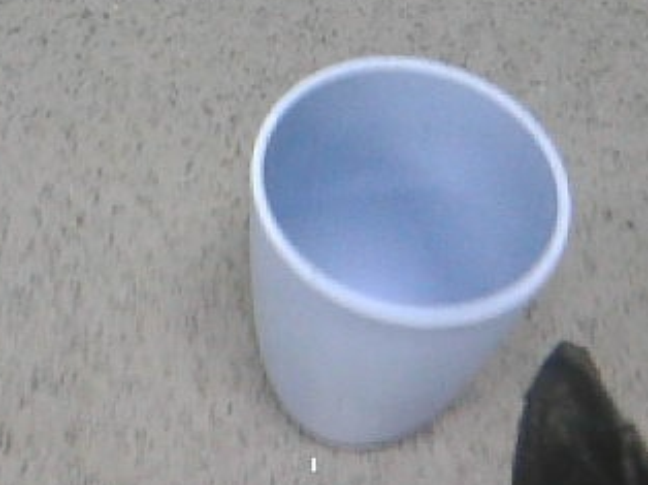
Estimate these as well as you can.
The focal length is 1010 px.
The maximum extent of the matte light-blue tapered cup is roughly 10.7 centimetres.
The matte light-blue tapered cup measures 7.4 centimetres across.
